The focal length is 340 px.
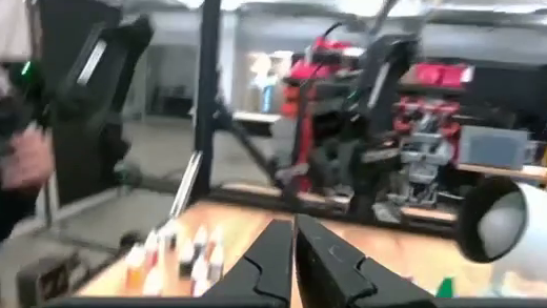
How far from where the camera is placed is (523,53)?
426.3 centimetres

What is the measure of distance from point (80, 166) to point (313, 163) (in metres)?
2.873

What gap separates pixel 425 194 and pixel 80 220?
8.303 feet

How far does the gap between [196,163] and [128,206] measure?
250.4 cm

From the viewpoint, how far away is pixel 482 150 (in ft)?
6.970

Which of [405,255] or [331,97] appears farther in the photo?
[405,255]

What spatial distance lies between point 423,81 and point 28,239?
9.051ft

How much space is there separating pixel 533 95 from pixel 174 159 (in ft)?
13.441

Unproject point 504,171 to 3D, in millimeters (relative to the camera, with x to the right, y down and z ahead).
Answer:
(1375, 109, 2071)

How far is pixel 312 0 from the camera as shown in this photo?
14.795 ft

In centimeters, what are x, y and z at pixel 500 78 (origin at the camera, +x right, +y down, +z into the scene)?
(261.3, -87.0, 405.3)

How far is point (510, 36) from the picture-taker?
4.273m

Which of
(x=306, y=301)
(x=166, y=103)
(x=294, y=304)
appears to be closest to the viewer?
(x=306, y=301)

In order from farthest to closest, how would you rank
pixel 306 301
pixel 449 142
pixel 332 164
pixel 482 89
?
pixel 482 89 > pixel 449 142 > pixel 332 164 > pixel 306 301

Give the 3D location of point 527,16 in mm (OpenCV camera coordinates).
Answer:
(2986, -1618, 4179)

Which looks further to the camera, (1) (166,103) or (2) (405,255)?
(1) (166,103)

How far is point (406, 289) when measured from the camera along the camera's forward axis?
61 mm

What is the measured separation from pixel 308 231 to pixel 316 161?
1.250 feet

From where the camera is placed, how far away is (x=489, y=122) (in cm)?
228.9

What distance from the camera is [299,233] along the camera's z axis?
0.295 feet

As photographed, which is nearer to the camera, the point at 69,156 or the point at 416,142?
the point at 416,142

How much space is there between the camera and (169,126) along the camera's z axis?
15.992ft

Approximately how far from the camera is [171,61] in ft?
15.327
